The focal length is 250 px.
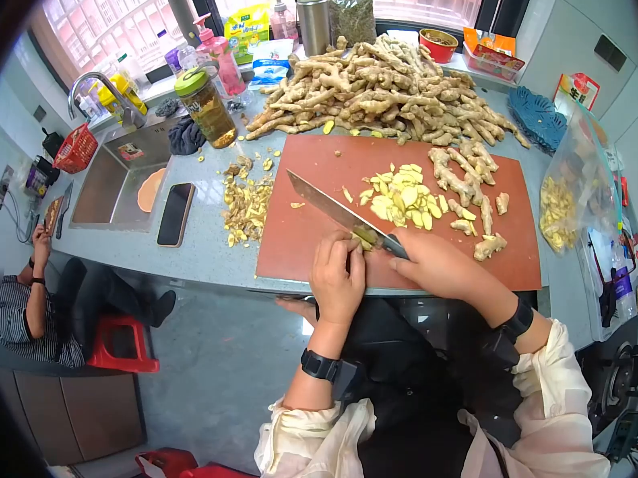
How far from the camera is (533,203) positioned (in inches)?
15.08

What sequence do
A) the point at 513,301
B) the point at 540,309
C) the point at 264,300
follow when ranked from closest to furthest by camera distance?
the point at 513,301 < the point at 540,309 < the point at 264,300

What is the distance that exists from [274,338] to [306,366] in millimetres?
848

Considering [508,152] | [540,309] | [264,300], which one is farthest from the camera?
[264,300]

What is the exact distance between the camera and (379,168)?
43.8cm

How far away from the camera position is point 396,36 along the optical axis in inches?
20.08

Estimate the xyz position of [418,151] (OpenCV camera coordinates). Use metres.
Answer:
(0.196, -0.175, 0.441)

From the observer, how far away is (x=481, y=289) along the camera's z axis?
23.6cm

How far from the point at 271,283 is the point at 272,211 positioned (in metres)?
0.13

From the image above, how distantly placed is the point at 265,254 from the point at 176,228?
22.7cm

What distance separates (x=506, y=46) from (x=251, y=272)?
98.6 cm

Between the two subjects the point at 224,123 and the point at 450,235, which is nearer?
the point at 450,235

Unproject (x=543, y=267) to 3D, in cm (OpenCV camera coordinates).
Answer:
(44.4, 6.1, 33.8)

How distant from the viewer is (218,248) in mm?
446

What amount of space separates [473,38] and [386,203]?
659mm

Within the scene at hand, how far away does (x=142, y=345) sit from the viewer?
1104mm

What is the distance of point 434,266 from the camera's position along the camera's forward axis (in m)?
0.26

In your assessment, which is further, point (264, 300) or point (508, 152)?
point (264, 300)

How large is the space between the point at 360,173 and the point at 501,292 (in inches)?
12.35

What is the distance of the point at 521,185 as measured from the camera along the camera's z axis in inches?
15.22

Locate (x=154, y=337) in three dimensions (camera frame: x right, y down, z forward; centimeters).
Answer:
(-106.8, 62.6, 123.2)

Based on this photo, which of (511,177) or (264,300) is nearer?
(511,177)

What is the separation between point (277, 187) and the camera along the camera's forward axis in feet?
1.50
